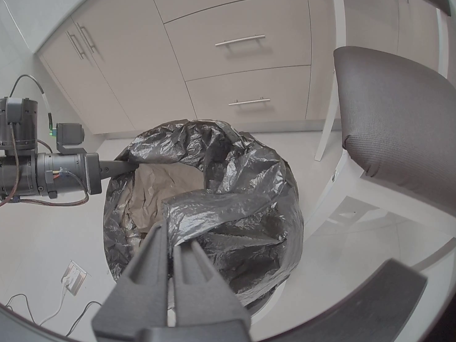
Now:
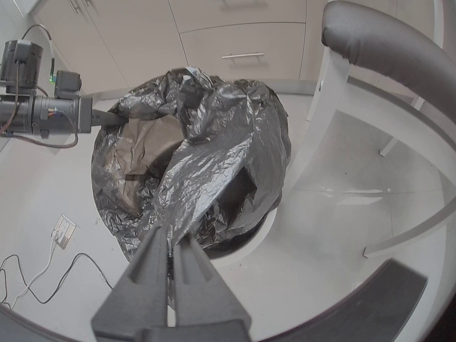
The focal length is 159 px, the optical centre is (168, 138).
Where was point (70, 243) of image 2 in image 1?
[81, 291]
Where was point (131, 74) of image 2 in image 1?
[138, 118]
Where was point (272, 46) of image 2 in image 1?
[278, 91]
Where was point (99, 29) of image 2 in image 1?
[105, 75]
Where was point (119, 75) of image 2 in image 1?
[126, 119]
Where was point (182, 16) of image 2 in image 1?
[188, 65]
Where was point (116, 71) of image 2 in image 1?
[122, 115]
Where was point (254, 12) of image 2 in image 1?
[260, 59]
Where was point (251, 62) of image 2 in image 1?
[257, 107]
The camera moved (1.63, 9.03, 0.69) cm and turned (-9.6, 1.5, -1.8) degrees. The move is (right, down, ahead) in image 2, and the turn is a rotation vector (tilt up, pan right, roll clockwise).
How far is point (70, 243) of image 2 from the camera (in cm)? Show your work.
Same point in image 1: (81, 291)
Lens distortion: too large to triangulate
Estimated depth ≈ 48.4 cm
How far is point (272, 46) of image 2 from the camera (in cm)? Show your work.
Same point in image 1: (278, 91)
Lens distortion: too large to triangulate
Estimated depth ≈ 45.2 cm
